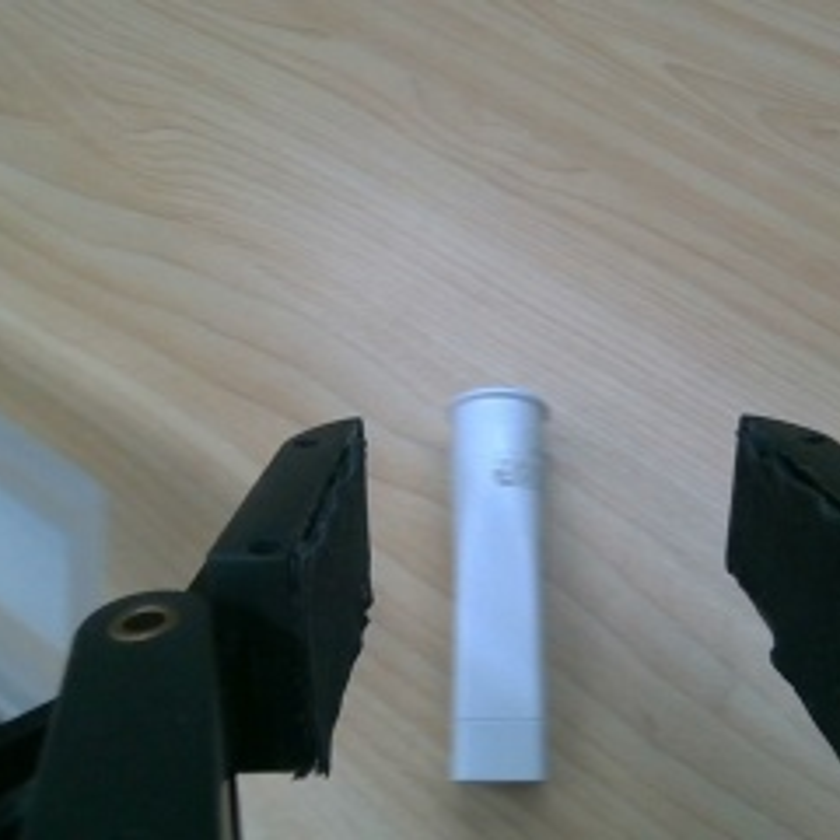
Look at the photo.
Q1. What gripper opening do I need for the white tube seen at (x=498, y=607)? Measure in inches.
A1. 0.8 inches

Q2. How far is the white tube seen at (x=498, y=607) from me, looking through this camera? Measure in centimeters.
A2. 16.6 centimeters

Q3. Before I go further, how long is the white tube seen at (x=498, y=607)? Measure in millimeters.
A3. 86 millimeters

